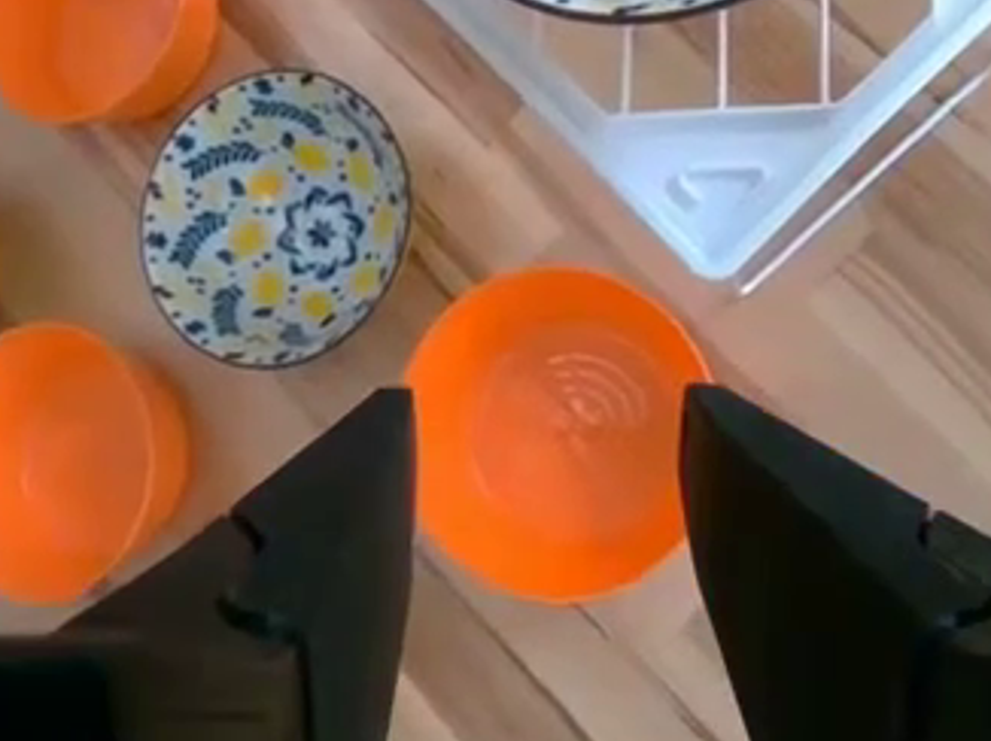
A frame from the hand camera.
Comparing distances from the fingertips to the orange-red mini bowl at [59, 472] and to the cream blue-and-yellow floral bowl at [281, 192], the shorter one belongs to the cream blue-and-yellow floral bowl.
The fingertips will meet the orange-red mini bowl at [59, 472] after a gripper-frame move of 20.7 cm to the left, 20.3 cm down and 30.3 cm forward.
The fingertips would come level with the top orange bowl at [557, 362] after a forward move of 26.3 cm.
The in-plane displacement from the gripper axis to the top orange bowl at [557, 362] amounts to 2.4 cm to the right and 12.5 cm down.
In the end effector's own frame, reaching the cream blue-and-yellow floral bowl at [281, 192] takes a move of 9.6 cm to the left, 7.1 cm down and 32.4 cm forward.
